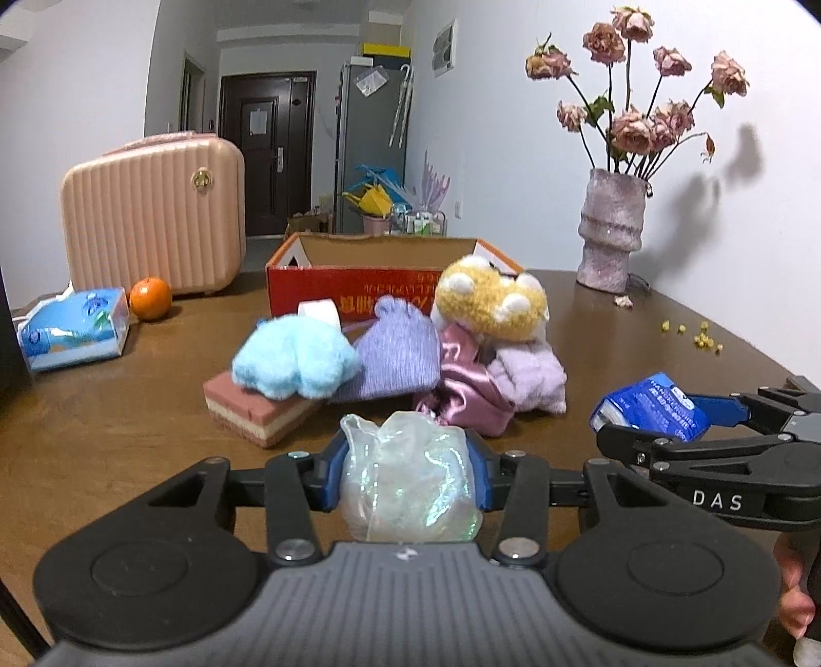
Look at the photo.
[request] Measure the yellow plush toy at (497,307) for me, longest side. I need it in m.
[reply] 0.098
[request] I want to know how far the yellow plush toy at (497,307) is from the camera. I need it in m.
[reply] 0.316
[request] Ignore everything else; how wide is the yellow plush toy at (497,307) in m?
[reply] 0.058
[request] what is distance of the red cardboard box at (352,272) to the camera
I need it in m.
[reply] 0.439
